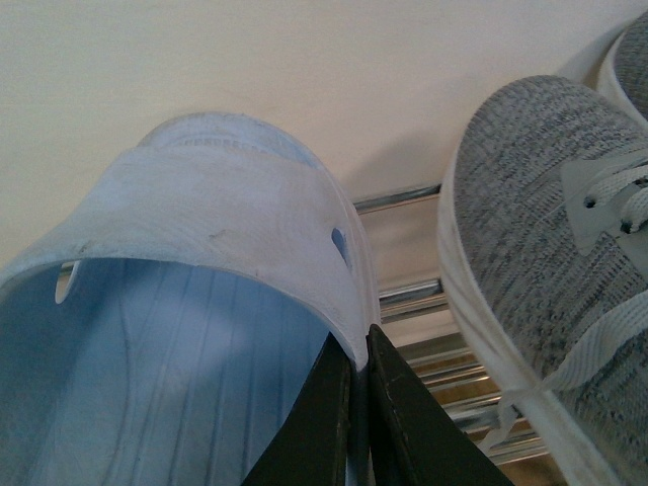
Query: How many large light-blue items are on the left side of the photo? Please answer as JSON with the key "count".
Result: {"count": 1}
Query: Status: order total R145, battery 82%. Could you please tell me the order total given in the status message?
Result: The order total is R145.
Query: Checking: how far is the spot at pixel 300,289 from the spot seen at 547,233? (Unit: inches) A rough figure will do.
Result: Approximately 4 inches.
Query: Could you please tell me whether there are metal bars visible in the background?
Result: Yes, there are metal bars visible in the background.
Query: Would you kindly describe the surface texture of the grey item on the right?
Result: Speckled, fabric-like texture
